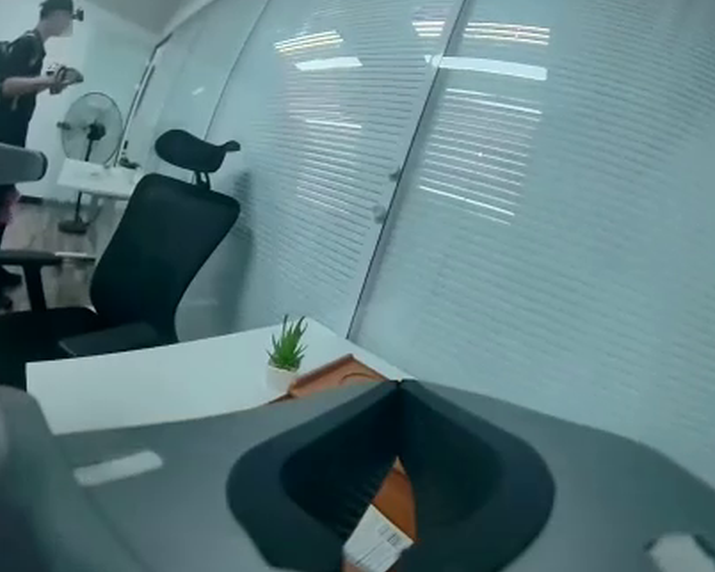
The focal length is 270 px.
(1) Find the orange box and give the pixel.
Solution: (338, 373)
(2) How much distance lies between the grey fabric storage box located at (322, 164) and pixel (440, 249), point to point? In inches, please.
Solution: Not found
